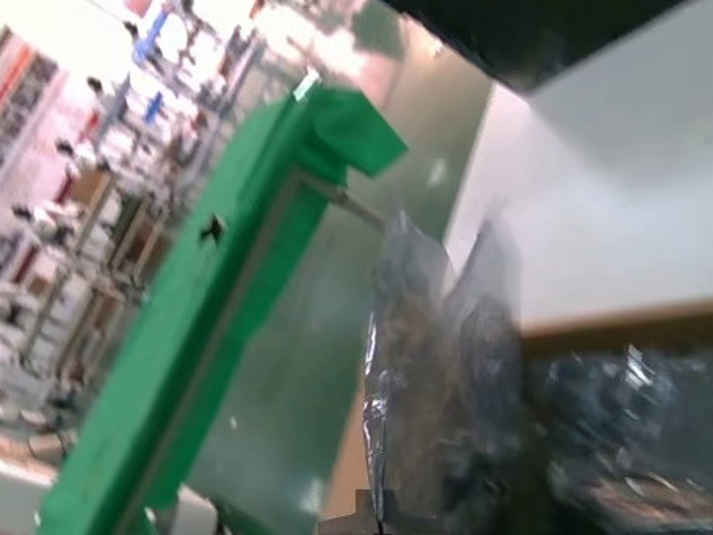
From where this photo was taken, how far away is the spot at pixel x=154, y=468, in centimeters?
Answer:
Around 113.4 centimeters
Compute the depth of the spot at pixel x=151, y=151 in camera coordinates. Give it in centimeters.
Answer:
Around 702.1 centimeters
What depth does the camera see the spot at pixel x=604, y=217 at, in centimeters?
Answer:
Around 38.0 centimeters
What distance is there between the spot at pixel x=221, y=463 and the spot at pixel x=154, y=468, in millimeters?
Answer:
Around 1645 millimeters
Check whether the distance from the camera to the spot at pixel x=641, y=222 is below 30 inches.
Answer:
Yes
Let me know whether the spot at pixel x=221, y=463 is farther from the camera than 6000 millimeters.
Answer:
No
